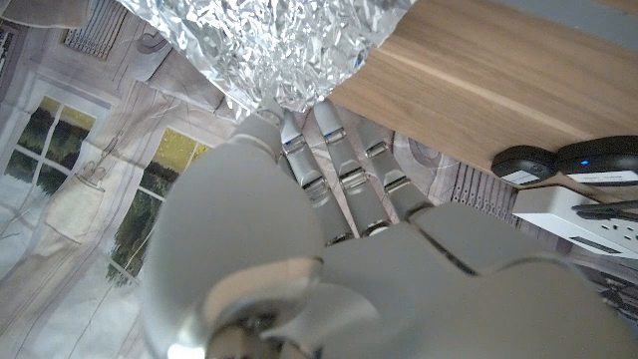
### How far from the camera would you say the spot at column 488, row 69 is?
about 228 mm

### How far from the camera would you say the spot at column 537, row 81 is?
about 215 mm

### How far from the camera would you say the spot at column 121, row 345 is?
about 351 mm

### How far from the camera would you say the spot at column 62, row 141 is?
about 504 mm

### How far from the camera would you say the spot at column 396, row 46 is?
about 256 mm

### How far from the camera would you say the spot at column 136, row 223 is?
about 428 mm

